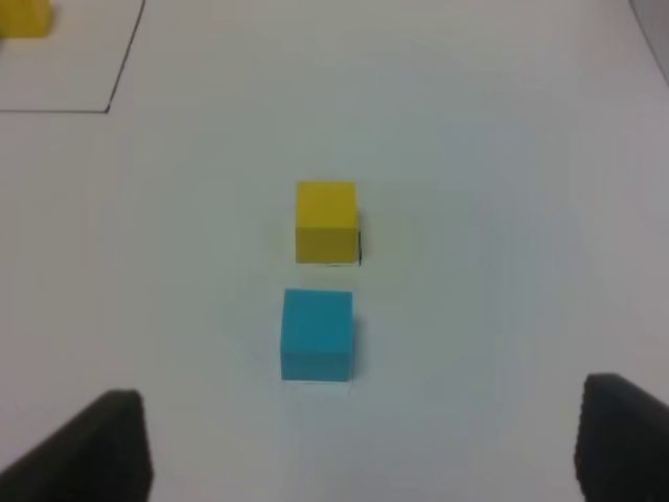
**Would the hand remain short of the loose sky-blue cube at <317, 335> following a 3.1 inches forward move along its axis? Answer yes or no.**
yes

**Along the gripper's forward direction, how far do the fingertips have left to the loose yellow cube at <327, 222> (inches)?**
approximately 8.7 inches

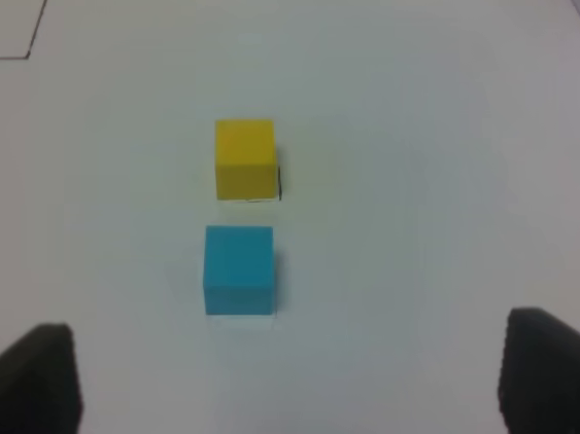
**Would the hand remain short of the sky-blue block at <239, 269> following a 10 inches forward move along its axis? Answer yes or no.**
no

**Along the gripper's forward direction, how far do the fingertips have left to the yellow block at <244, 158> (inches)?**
approximately 7.2 inches

